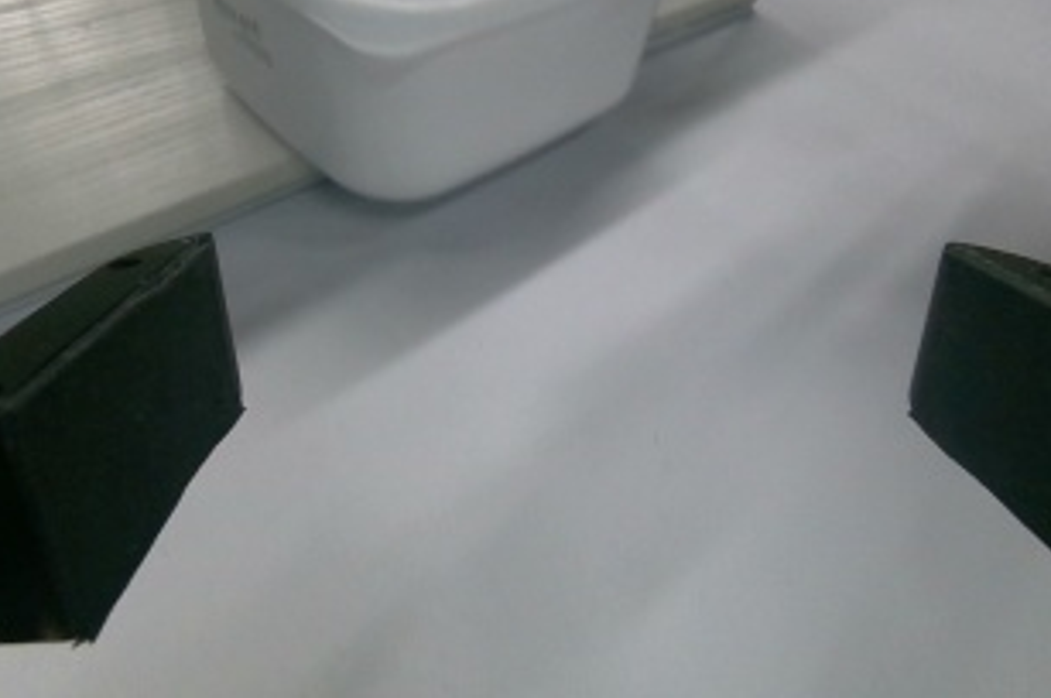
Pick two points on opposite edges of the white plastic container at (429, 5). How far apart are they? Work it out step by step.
True span ≈ 12.9 cm
Opposite edges: (207, 37), (645, 37)
Apparent span = 645 - 207 = 438 px
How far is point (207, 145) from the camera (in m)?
0.22
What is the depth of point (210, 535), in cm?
15.8
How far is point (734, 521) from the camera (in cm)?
17.5
